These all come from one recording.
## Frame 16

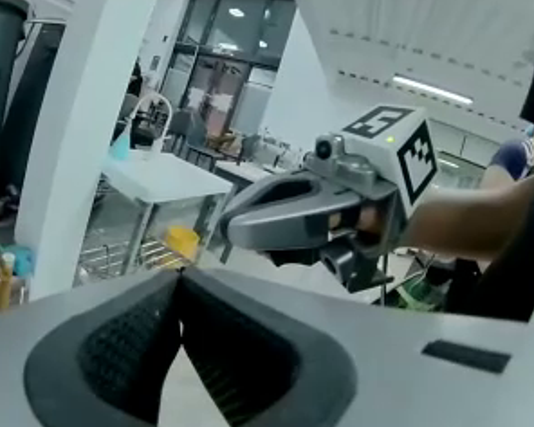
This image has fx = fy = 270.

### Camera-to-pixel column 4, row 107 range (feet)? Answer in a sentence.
The distance from the camera to pixel column 4, row 107 is 2.3 feet.

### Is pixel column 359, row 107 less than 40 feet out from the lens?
Yes.

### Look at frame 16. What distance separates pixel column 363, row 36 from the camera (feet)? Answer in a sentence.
From the lens, pixel column 363, row 36 is about 11.1 feet away.

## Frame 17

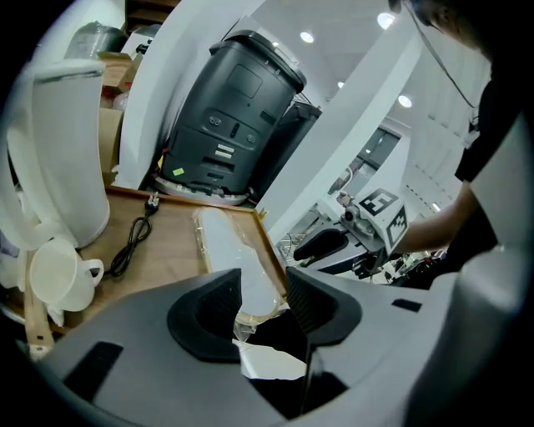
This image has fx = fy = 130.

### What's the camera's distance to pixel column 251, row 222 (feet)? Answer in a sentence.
Seen from the camera, pixel column 251, row 222 lies at a depth of 1.3 feet.

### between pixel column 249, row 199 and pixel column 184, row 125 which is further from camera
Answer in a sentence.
Comparing pixel column 249, row 199 with pixel column 184, row 125, the object at greater depth is pixel column 249, row 199.

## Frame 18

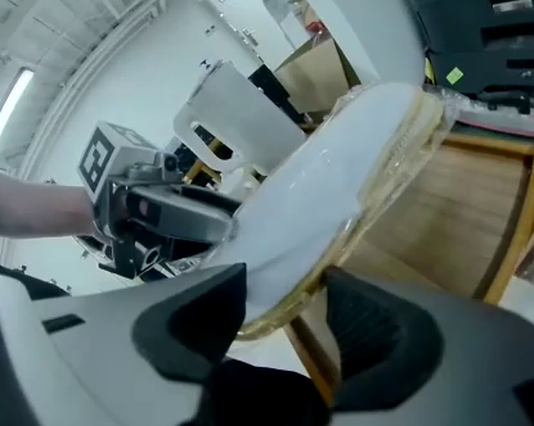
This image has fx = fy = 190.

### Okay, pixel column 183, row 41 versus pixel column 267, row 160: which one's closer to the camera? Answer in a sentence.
The nearer to the camera, of pixel column 183, row 41 and pixel column 267, row 160, is pixel column 267, row 160.

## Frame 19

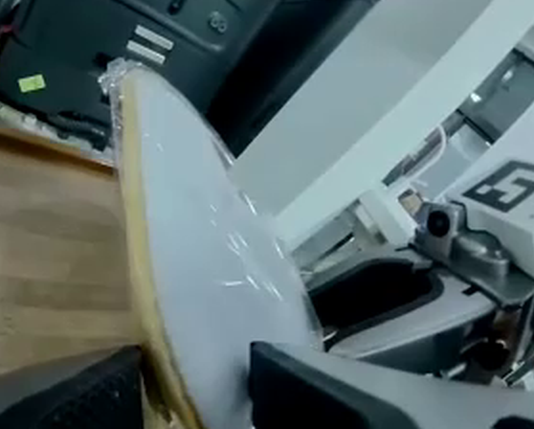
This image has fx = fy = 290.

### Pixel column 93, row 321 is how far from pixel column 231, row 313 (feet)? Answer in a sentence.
The direct distance between pixel column 231, row 313 and pixel column 93, row 321 works out to 0.4 feet.

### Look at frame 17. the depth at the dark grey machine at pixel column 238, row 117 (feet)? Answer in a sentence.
From the lens, the dark grey machine at pixel column 238, row 117 is about 1.8 feet away.

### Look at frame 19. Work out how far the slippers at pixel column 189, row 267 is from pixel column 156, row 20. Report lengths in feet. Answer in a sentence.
From the slippers at pixel column 189, row 267 to pixel column 156, row 20 it is 2.1 feet.

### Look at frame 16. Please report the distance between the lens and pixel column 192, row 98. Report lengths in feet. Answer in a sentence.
The camera sees pixel column 192, row 98 at a depth of 21.3 feet.

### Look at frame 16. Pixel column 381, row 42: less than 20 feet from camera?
Yes.

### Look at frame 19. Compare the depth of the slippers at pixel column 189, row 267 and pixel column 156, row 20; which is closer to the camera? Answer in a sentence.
Of pixel column 156, row 20 and the slippers at pixel column 189, row 267, the one nearer the lens is the slippers at pixel column 189, row 267.

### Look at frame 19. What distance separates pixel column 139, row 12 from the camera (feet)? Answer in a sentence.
From where the picture was taken, pixel column 139, row 12 is about 1.6 feet away.

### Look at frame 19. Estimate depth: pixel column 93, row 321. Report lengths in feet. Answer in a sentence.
From the lens, pixel column 93, row 321 is about 0.6 feet away.

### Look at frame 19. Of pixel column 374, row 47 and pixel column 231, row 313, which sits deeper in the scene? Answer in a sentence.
Of pixel column 374, row 47 and pixel column 231, row 313, the one sitting further away is pixel column 374, row 47.

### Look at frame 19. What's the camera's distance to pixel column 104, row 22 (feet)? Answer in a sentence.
The camera is separated from pixel column 104, row 22 by 1.6 feet.

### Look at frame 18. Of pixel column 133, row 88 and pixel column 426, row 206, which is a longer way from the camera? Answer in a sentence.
Comparing pixel column 426, row 206 and pixel column 133, row 88, the more distant object is pixel column 133, row 88.

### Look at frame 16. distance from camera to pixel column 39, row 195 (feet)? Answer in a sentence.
The distance between the lens and pixel column 39, row 195 is 2.6 feet.

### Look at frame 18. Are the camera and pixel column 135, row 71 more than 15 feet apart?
No.

